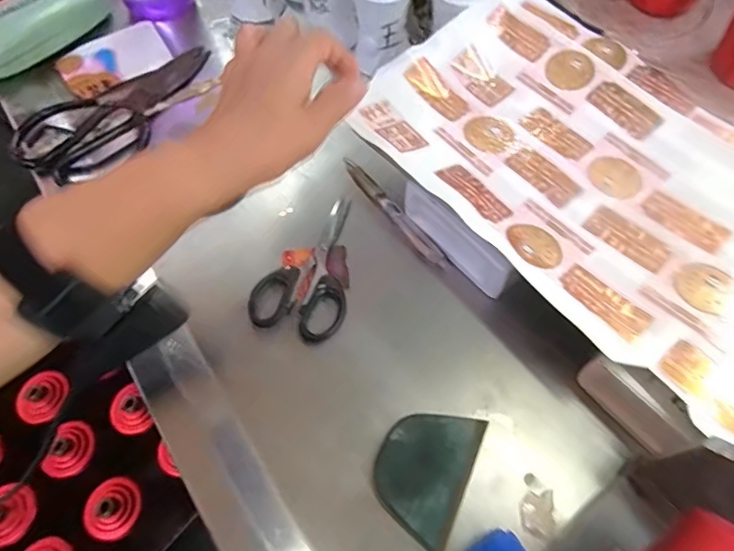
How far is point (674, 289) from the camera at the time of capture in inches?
11.88

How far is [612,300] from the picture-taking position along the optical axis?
0.30 metres

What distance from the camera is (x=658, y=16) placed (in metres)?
0.47

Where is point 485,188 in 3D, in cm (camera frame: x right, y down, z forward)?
(8.9, -6.5, 35.2)

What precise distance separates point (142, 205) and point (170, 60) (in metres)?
0.30

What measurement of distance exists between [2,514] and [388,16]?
806mm

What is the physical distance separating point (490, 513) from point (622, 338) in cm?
13.6

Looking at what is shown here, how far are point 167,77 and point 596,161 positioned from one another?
40.7 centimetres

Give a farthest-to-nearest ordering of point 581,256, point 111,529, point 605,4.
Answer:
point 111,529
point 605,4
point 581,256

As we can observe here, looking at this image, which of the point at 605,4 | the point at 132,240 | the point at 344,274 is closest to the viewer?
the point at 132,240

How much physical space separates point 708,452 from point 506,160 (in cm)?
23.4

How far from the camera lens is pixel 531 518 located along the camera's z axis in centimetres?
29.7

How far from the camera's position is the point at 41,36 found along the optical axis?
0.50m

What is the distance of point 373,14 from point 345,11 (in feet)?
0.14

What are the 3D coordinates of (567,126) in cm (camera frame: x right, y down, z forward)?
(16.5, -12.2, 38.2)

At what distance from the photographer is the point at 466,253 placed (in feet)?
1.19

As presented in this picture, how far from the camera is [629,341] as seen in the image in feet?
0.93

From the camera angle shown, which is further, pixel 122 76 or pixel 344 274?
pixel 122 76

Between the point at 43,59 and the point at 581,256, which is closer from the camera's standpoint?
the point at 581,256

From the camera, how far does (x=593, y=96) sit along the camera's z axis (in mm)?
385

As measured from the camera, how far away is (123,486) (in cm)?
73.4

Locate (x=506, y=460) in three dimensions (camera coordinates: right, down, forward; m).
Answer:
(0.092, 0.121, 0.312)

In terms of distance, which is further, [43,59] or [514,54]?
[43,59]
